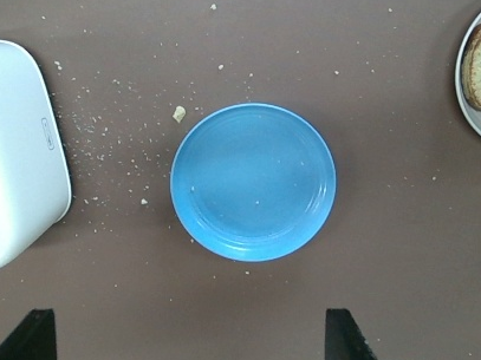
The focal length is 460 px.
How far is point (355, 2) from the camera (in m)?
0.523
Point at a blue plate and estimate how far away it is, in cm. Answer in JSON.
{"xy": [253, 178], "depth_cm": 56.3}
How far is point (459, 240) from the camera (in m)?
0.581
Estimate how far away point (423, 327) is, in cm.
60.8
